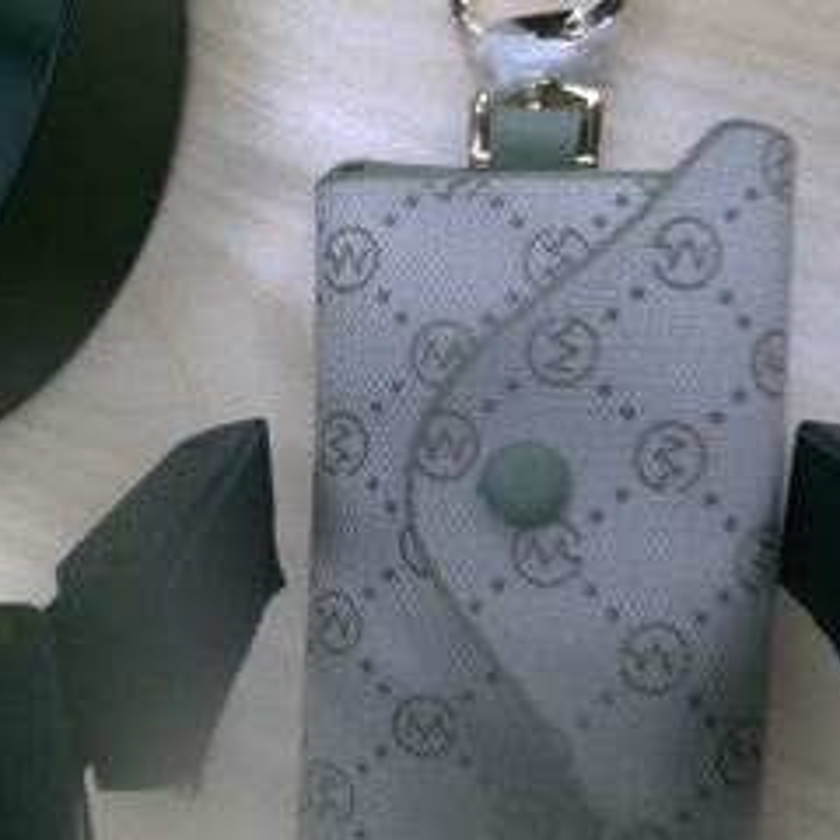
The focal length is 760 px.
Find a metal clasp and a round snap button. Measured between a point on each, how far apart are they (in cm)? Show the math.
Metal clasp: pixel (533, 36), depth ~ 10.6 cm
Round snap button: pixel (526, 481), depth ~ 9.0 cm
Difference in the image plane ~ 6.1 cm
Depth difference = 10.6 - 9.0 = 1.6 cm
Straight-line distance = sqrt(difference in the image plane**2 + depth difference**2) = sqrt(6.1**2 + 1.6**2) = 6.3 cm
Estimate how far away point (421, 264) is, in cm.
9.7
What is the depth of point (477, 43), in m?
0.111
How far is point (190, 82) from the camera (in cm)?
12.1
